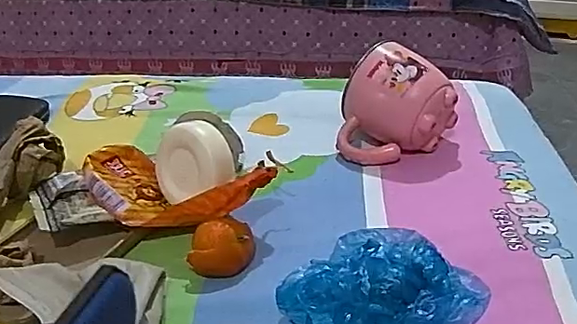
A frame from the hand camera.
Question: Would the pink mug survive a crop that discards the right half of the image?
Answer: No.

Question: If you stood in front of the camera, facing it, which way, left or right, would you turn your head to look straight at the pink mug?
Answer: Left.

